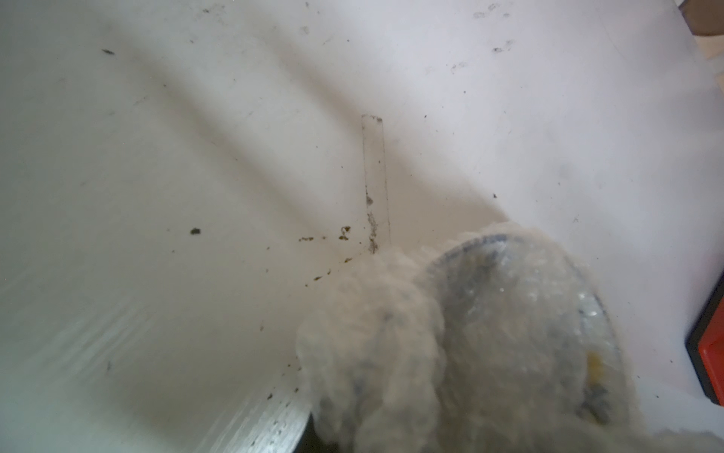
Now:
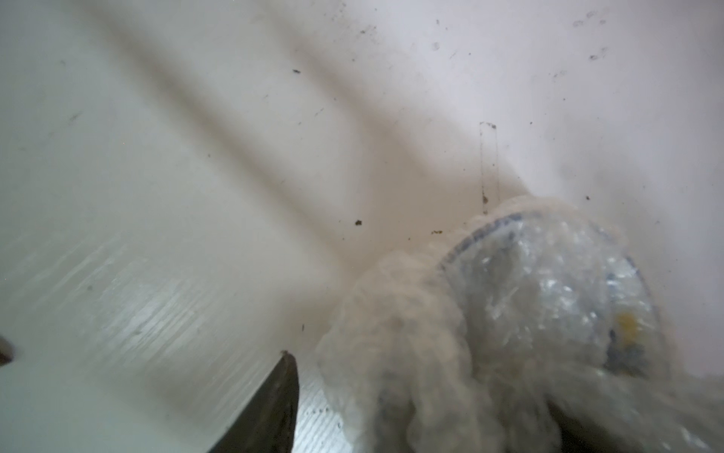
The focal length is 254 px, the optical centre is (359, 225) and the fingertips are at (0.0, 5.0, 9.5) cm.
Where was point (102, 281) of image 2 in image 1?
out of view
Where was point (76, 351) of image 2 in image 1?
out of view
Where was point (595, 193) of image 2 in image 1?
[505, 190]
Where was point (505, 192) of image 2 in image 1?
[395, 193]
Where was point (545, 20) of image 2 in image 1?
[440, 8]
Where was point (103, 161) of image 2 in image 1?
out of view
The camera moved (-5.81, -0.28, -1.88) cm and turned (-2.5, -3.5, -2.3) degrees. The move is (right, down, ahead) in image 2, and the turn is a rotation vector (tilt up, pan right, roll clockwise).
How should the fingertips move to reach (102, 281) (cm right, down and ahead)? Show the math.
Same point in image 1: out of view, so can't triangulate
Depth ≈ 9.2 cm
Right of the camera ≈ -9.4 cm
Down from the camera ≈ 1.9 cm
Offset = (right, down, depth) − fingertips = (-9.4, 1.9, 9.2) − (0.0, 5.0, 9.5) = (-9.4, -3.1, -0.3) cm
Would the fingertips close on that exact spot? no
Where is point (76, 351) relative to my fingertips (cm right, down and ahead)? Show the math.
Same point in image 1: out of view, so can't triangulate
Depth ≈ 8.9 cm
Right of the camera ≈ -10.0 cm
Down from the camera ≈ 4.2 cm
Offset = (right, down, depth) − fingertips = (-10.0, 4.2, 8.9) − (0.0, 5.0, 9.5) = (-10.0, -0.8, -0.6) cm
Would the fingertips close on that exact spot? no
